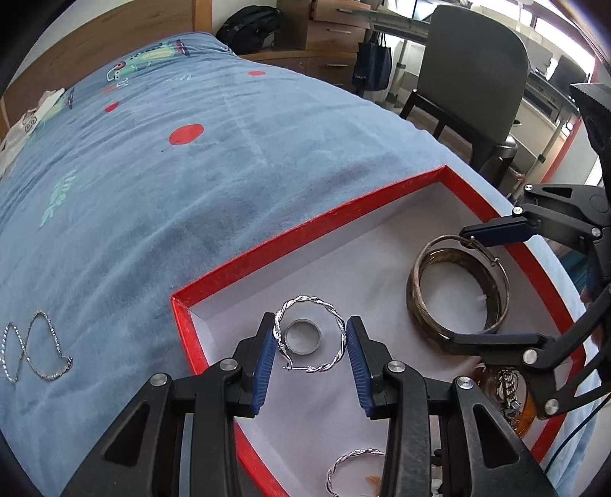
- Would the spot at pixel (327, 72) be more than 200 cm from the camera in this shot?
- No.
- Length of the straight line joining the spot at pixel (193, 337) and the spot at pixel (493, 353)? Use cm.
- Approx. 14.2 cm.
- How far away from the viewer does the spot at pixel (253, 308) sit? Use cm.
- Approx. 12.2 cm.
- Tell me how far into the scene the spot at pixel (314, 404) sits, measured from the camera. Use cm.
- Approx. 10.0 cm.
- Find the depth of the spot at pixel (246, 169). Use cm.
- Approx. 17.6 cm.
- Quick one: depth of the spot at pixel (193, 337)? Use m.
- Approx. 0.094 m.
